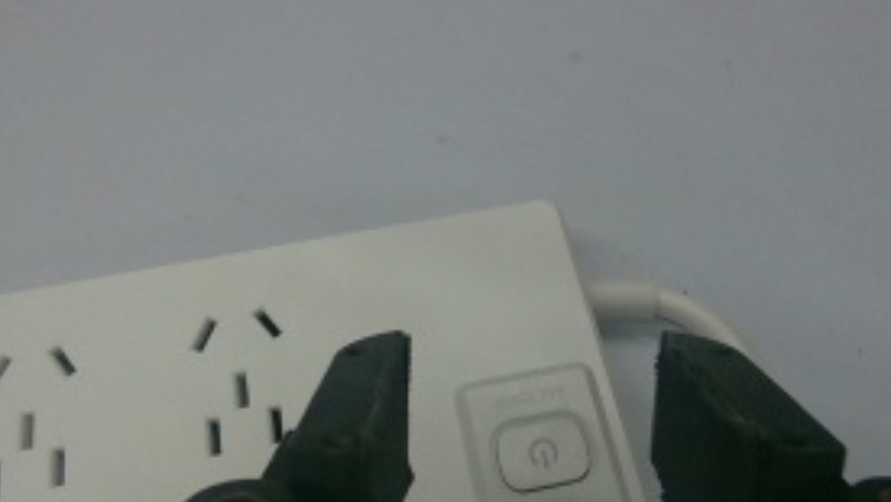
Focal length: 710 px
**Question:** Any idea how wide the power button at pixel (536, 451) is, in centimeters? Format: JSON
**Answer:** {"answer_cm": 1.8}

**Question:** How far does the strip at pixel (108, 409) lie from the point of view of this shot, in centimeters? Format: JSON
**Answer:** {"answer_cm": 14.7}

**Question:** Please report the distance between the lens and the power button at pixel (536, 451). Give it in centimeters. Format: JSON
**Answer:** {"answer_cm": 14.1}

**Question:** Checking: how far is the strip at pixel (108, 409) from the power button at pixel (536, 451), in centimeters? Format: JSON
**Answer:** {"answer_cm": 8.9}

